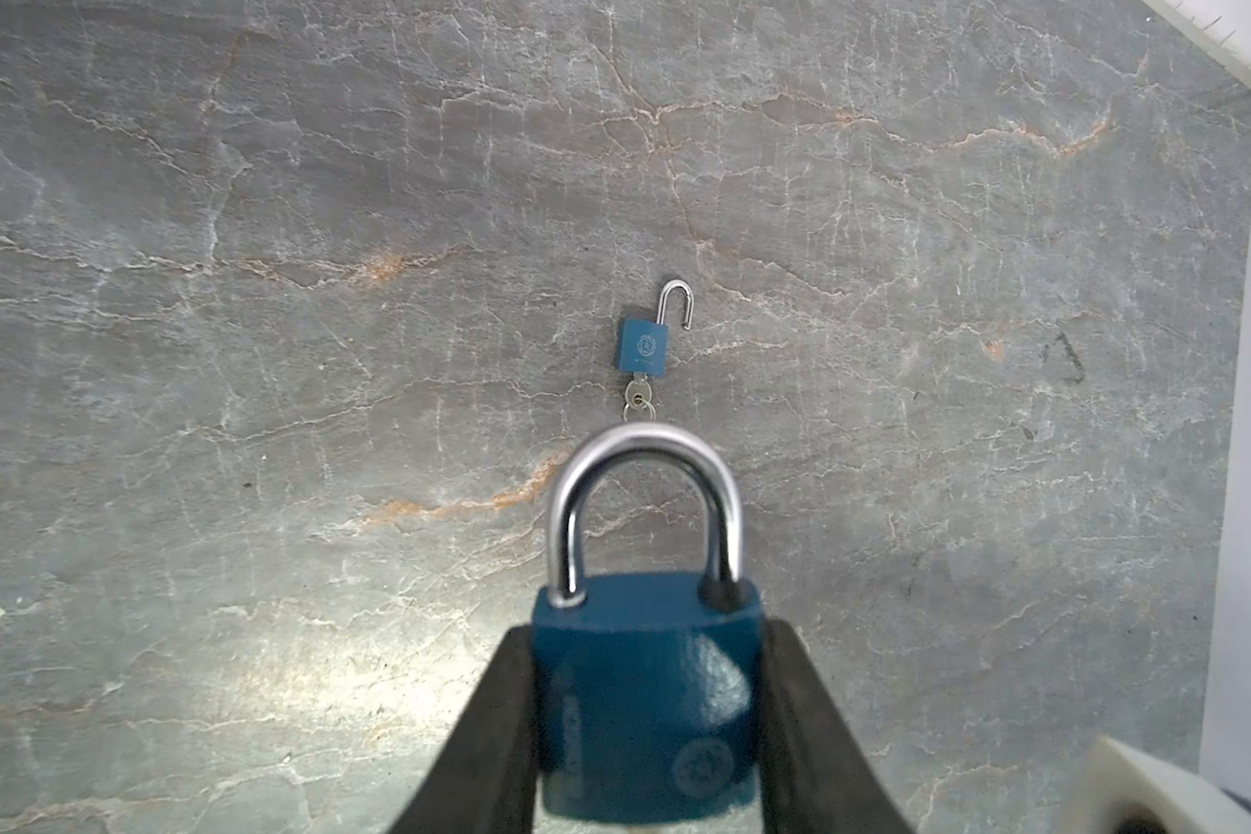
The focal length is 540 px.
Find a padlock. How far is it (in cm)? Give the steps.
Pixel: (645, 647)
Edges: (532, 623), (762, 623)
Size in pixels = 762 - 532 = 230 px
True size ≈ 3.5 cm
Depth = focal length * true size / size in pixels = 540 * 3.5 / 230 = 8.2 cm
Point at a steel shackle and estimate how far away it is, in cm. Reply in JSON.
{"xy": [634, 441], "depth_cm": 8.4}
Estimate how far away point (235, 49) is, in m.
0.219
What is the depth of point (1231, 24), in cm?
48.2
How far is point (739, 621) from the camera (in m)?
0.081
